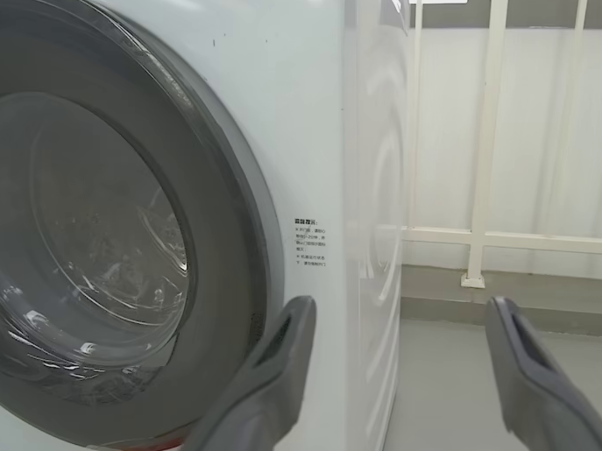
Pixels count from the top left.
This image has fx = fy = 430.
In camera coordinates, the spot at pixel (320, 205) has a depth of 390 millimeters.
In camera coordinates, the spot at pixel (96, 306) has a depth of 584 millimeters.
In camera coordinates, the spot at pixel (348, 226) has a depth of 399 millimeters.
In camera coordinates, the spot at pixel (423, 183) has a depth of 1206 millimeters.
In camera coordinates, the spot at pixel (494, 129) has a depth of 1031 millimeters.
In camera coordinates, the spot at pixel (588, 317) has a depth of 1039 millimeters.
